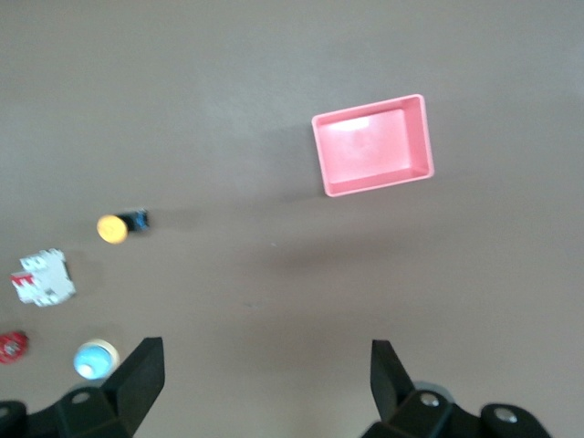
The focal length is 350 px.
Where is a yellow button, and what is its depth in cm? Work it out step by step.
Location: (112, 228)
Endpoints: (101, 218), (123, 240)
Size in pixels = sqrt((123 - 101)**2 + (240 - 218)**2) = 31 px
Physical size ~ 4.4 cm
Depth = focal length * physical size / size in pixels = 350 * 4.4 / 31 = 49.7 cm
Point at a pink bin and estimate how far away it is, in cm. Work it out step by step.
Location: (374, 145)
Endpoints: (319, 156), (428, 134)
Size in pixels = sqrt((428 - 319)**2 + (156 - 134)**2) = 111 px
Physical size ~ 15.7 cm
Depth = focal length * physical size / size in pixels = 350 * 15.7 / 111 = 49.5 cm
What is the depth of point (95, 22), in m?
0.509
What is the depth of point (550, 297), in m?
0.568
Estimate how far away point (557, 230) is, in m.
0.546
